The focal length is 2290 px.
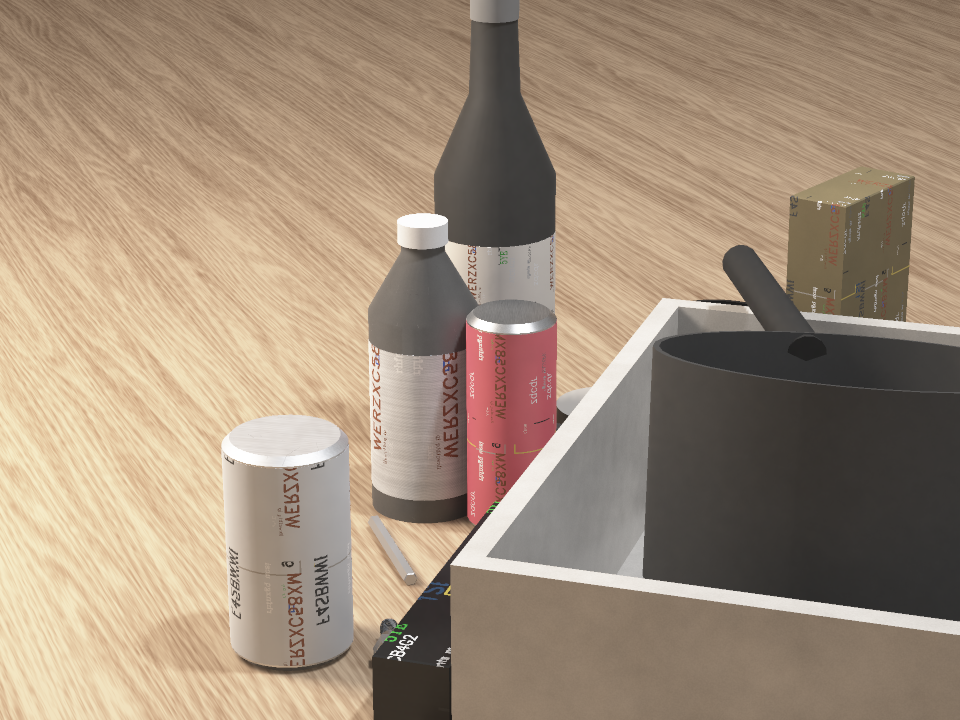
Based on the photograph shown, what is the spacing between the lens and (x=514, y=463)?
134.0 cm

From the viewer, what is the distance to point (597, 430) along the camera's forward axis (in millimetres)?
1228

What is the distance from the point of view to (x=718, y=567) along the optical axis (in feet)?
3.47

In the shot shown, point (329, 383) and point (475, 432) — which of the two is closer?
point (475, 432)

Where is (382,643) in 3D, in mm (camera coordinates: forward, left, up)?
(1151, 49, -143)

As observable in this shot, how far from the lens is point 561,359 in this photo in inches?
64.89

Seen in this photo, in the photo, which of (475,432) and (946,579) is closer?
(946,579)

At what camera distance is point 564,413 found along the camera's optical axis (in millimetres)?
1497

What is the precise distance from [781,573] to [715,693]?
0.06 meters

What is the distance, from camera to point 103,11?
282.5 centimetres

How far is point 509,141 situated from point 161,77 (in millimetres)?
1169

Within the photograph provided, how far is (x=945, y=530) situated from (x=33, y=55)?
5.811 feet

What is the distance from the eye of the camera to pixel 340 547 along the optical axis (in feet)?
3.91

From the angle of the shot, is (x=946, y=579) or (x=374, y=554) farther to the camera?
(x=374, y=554)

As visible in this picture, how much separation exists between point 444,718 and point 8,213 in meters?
1.00

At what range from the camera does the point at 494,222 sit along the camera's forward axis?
1.40m

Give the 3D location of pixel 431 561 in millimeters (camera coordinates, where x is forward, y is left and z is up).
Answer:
(1330, 28, -117)

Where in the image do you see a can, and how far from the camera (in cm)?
[288,541], 117.4 cm
